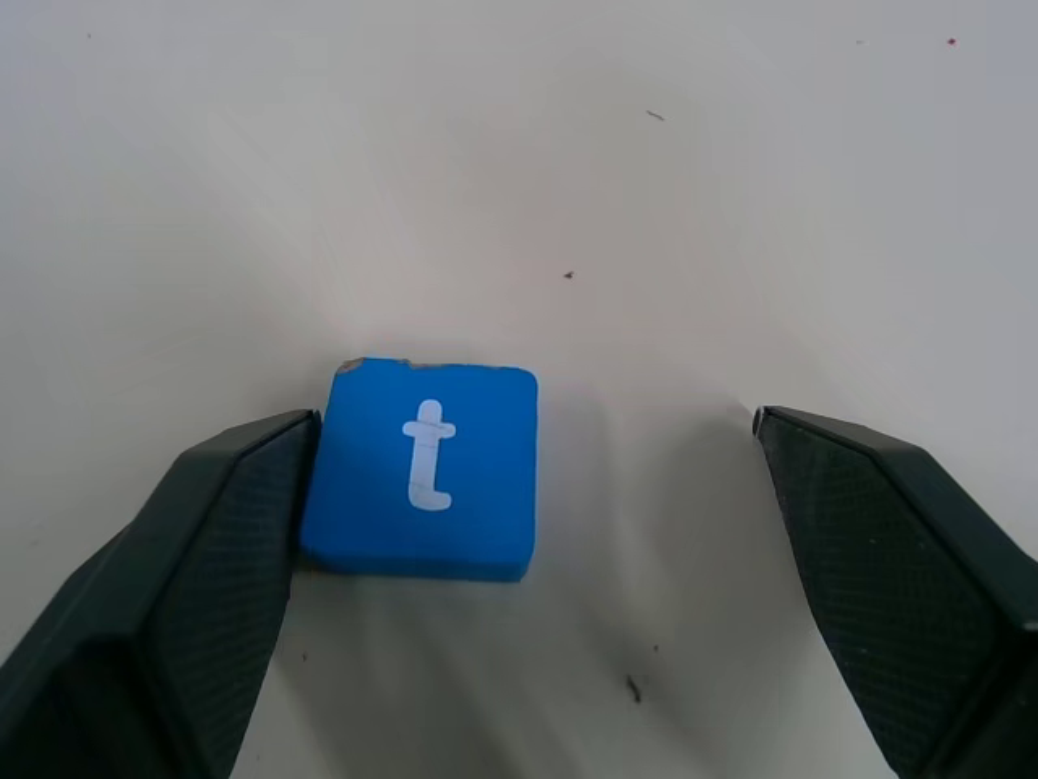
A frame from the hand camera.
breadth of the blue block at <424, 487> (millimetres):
30
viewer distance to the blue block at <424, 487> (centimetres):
9
